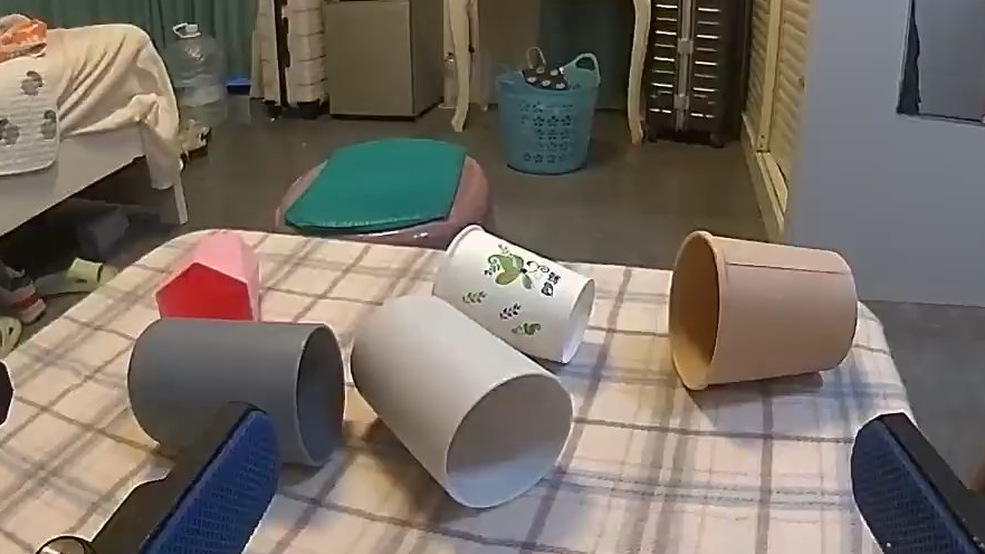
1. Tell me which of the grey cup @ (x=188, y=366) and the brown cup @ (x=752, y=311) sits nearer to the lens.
the grey cup
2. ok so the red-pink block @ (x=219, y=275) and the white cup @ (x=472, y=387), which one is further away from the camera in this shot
the red-pink block
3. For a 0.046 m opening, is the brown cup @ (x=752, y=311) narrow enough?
no
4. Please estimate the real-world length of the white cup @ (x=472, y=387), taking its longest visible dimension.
approximately 0.115 m
